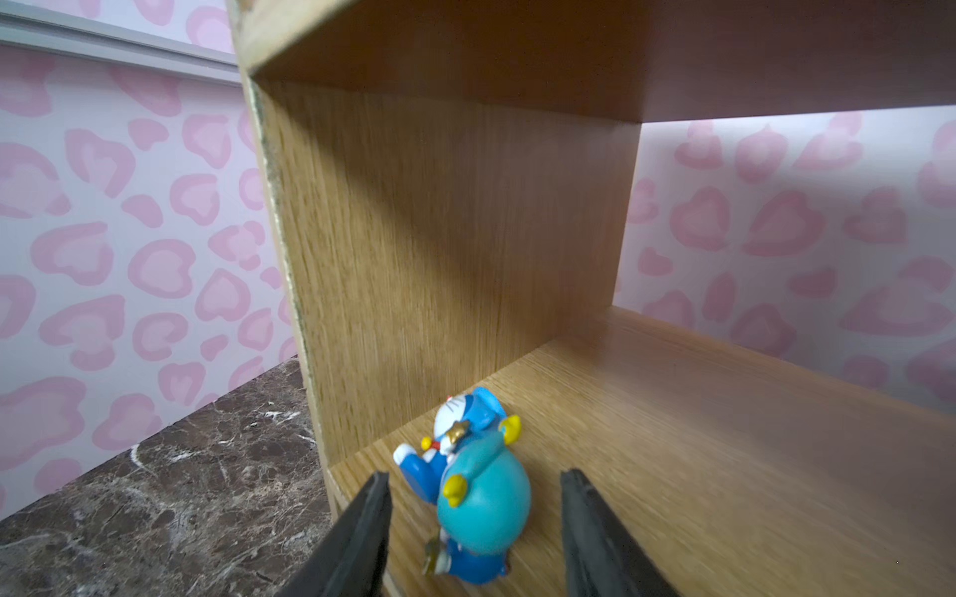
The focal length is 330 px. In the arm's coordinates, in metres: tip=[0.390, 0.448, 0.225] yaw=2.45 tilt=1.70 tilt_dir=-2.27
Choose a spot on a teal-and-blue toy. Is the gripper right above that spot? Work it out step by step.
Teal-and-blue toy: at (484, 506)
Spot straight below the gripper: (477, 511)
Offset right in the image ≈ 0.002 m
Offset up in the image ≈ 0.001 m
Image right, in the arm's axes = (cos(yaw), sin(yaw)) = (cos(2.45), sin(2.45)) = (-0.770, 0.638)
Image up, in the arm's axes = (-sin(yaw), cos(yaw)) = (-0.638, -0.770)
Move = offset right * image right + offset up * image up = 0.002 * (-0.770, 0.638) + 0.001 * (-0.638, -0.770) = (-0.002, 0.001) m
New position = tip + move = (0.390, 0.448) + (-0.002, 0.001) = (0.388, 0.449) m
Distance to move = sqrt((-0.002)^2 + 0.001^2) = 0.002 m
Lined up (within 0.02 m)? 0.002 < 0.02, so yes
